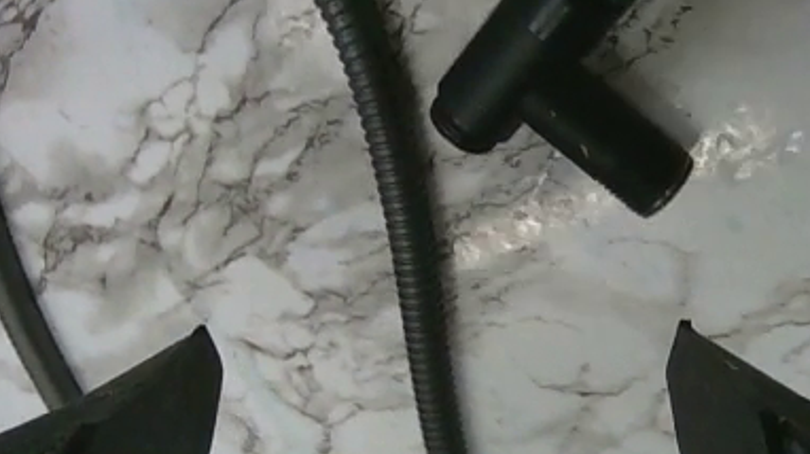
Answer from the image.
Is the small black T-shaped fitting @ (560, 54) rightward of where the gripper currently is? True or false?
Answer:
True
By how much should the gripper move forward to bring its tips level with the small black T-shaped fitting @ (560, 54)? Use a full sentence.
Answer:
The axial distance from the jaws to the small black T-shaped fitting @ (560, 54) is 0.078 m.
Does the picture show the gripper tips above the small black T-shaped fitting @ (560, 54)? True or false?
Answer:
False.
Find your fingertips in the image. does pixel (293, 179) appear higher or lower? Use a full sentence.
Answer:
Pixel (293, 179) is higher in the image.
